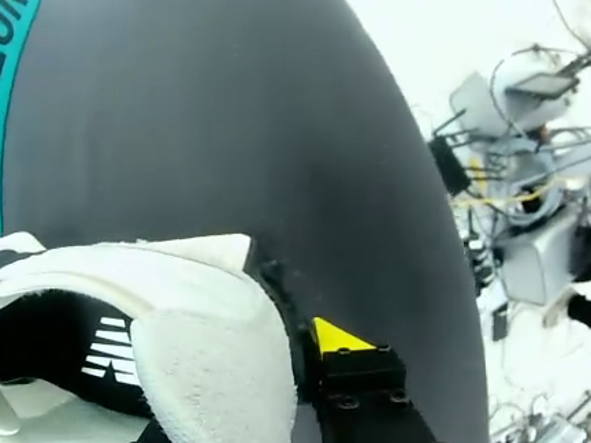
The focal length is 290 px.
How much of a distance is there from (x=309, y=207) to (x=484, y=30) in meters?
1.642

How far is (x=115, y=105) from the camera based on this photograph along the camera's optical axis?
19.3 cm

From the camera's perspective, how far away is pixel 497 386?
0.909 m

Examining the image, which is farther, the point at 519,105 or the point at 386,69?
the point at 519,105

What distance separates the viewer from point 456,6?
1.041m

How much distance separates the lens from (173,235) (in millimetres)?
186

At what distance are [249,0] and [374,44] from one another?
118 mm

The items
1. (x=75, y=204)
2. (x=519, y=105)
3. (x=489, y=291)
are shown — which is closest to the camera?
(x=75, y=204)

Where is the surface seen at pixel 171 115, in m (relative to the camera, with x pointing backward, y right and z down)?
(-0.192, -0.093, -0.079)

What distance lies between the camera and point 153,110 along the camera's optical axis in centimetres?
19.2

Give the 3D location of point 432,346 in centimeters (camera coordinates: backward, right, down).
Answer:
(-18.3, 10.2, 9.4)

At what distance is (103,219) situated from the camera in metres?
0.186

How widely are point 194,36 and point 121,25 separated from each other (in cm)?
9.8

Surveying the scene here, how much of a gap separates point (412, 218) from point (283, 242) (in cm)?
9.0

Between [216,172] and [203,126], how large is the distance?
37mm

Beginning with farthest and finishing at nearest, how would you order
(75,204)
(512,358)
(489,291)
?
(512,358), (489,291), (75,204)

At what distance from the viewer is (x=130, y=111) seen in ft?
0.631

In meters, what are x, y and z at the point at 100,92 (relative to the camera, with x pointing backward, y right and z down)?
(-0.194, -0.172, -0.113)

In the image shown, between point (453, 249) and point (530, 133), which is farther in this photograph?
point (530, 133)

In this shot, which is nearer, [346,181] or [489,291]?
[346,181]

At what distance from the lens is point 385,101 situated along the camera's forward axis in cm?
19.5

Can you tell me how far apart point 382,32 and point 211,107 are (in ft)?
3.883

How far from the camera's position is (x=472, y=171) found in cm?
83.1
